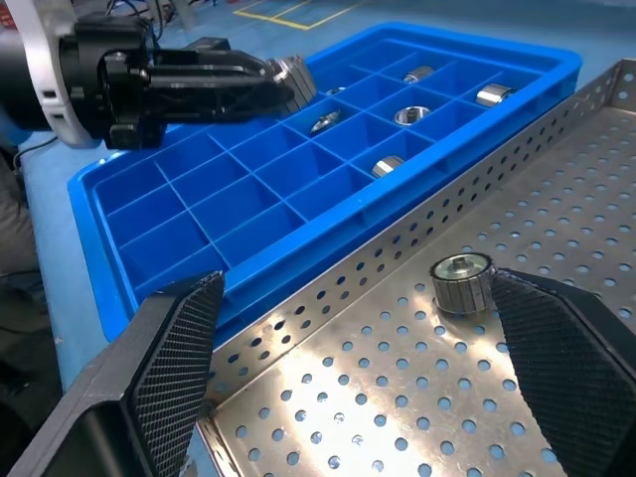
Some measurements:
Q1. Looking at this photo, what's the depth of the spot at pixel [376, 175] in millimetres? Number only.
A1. 305

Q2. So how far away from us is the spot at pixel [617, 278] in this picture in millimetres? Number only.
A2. 231

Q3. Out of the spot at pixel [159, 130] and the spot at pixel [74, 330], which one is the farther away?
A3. spot at pixel [74, 330]

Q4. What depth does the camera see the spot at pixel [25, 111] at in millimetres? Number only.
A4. 188

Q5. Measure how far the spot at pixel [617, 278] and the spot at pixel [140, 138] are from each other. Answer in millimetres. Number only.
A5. 284

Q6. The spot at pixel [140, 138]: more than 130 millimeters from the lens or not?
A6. yes

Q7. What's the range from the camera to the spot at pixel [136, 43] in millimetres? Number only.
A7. 183

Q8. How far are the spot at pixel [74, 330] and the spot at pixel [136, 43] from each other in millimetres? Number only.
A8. 228

